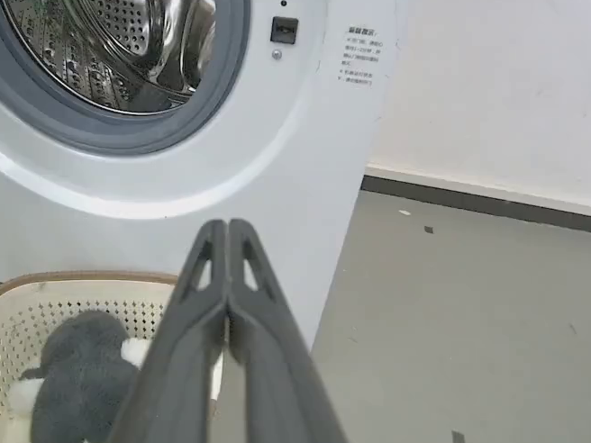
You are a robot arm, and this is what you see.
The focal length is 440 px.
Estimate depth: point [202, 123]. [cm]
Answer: 45.9cm
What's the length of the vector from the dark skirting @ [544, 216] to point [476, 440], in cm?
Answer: 58.9cm
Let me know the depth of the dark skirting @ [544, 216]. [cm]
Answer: 105.7cm
